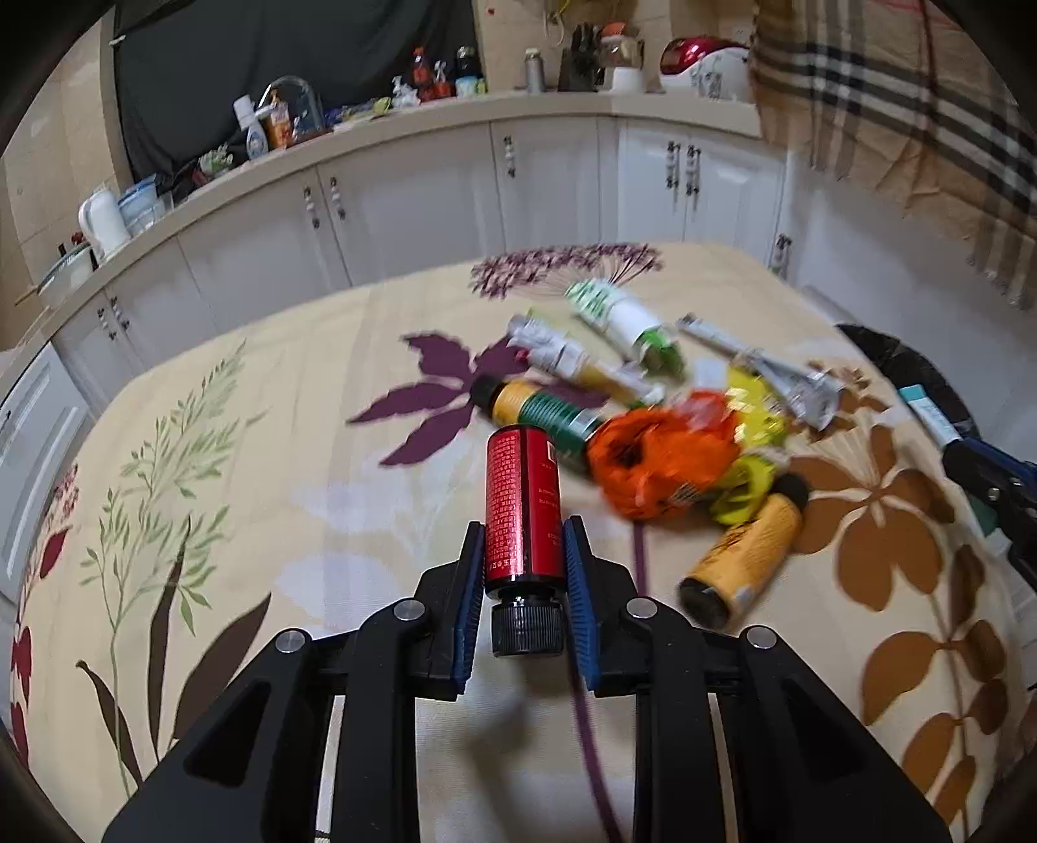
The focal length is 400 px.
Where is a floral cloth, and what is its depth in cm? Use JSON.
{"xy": [282, 475], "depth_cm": 18.4}
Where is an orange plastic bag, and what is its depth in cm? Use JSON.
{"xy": [653, 463], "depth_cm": 13.0}
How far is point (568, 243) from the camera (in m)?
1.074
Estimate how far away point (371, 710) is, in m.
0.049
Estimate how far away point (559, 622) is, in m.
0.098
